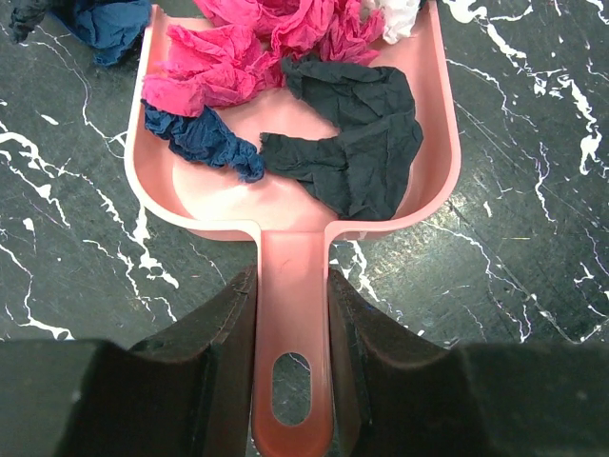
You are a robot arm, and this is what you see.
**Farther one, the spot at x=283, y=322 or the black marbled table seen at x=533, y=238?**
the black marbled table seen at x=533, y=238

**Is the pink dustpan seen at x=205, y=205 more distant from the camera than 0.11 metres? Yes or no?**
yes

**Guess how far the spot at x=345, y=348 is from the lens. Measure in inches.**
approximately 3.0 inches

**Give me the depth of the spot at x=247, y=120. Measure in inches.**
approximately 7.3 inches

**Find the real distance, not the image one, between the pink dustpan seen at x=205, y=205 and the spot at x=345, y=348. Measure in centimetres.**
approximately 12.2 centimetres

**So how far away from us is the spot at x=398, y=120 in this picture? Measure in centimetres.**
approximately 15.6 centimetres

